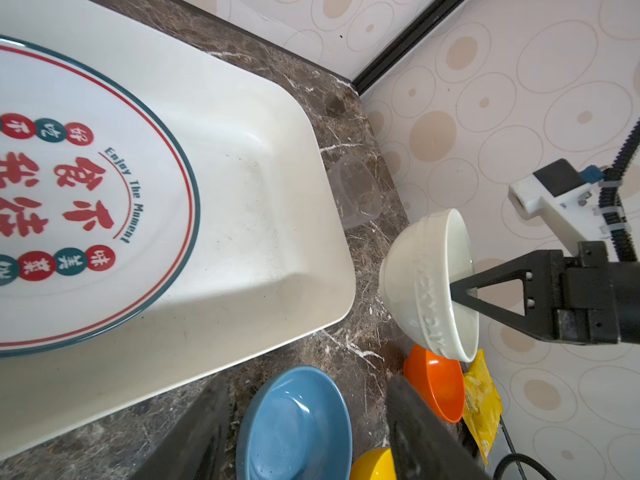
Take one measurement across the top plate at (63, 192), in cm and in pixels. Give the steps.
Physical size ≈ 19.7 cm
Edge pixels: (62, 55), (62, 345)
Size in the image = 345 - 55 = 290 px
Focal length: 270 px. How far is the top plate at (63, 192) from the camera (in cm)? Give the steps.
Depth = focal length · physical size / size in the image = 270 · 19.7 / 290 = 18.3 cm
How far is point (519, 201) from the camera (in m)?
0.25
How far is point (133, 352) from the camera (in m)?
0.20
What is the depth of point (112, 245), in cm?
20.1
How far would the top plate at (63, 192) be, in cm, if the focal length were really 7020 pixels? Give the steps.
Depth = focal length · physical size / size in the image = 7020 · 19.7 / 290 = 476.9 cm
